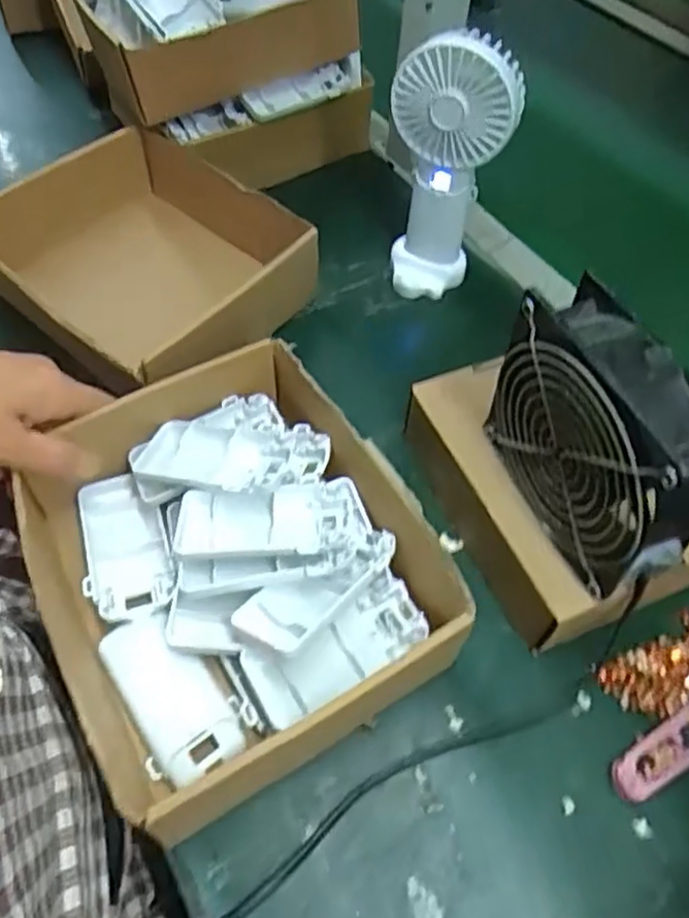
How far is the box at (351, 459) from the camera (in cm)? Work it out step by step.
Edge pixels: (80, 720), (422, 506)
Physical size: about 22.5 cm
Size in the image = sqrt((422 - 80)^2 + (720 - 506)^2) = 403 px
Focal length: about 720 px
Depth = focal length * physical size / size in the image = 720 * 22.5 / 403 = 40.2 cm
